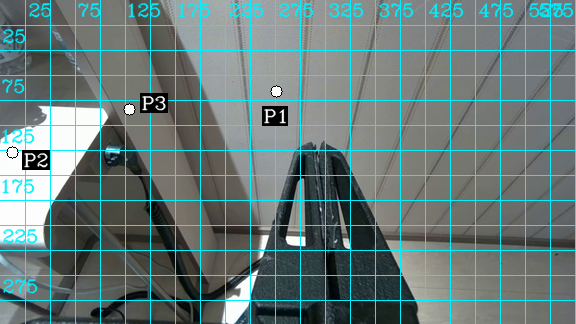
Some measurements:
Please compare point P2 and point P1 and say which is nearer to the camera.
point P2
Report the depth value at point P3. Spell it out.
forty-nine centimetres
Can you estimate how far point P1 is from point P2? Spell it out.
forty-five centimetres
